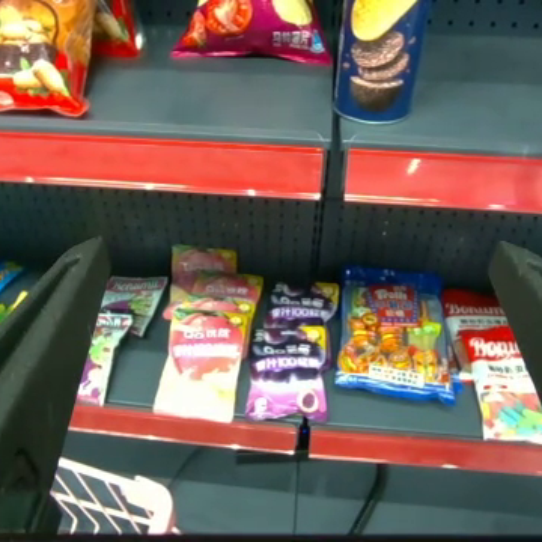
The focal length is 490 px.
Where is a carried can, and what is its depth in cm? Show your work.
Location: (384, 23)
Edges: (340, 54), (419, 64)
Apparent size = √((419 − 340)² + (64 − 54)²) = 80 px
Actual size ≈ 6.2 cm
Depth = focal length × actual size ÷ apparent size = 490 × 6.2 ÷ 80 = 38.0 cm
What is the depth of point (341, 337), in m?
0.716
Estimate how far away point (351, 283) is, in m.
0.782
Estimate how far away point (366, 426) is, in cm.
63.9
